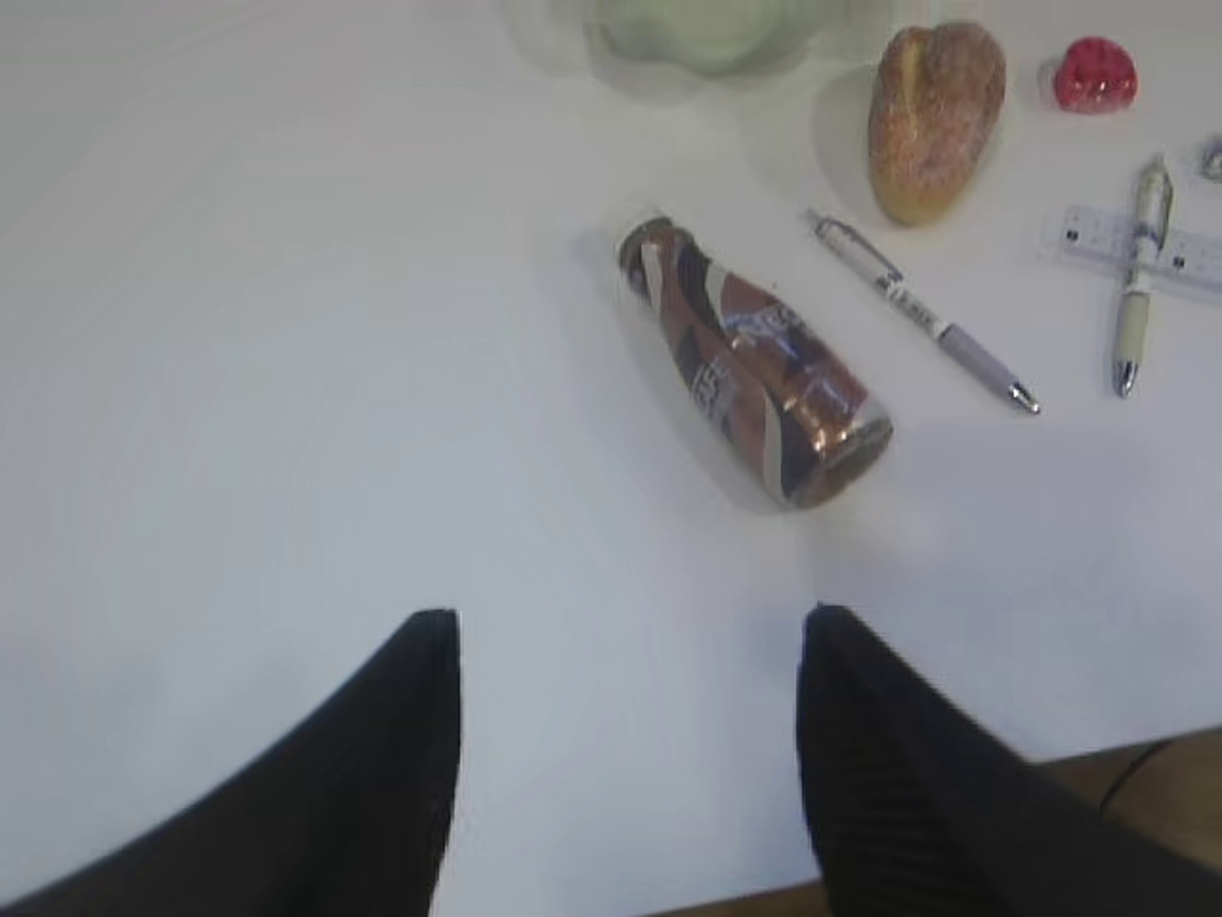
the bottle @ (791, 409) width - 5.5 cm
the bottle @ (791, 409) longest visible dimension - 15.2 cm
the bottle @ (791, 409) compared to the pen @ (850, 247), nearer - the bottle
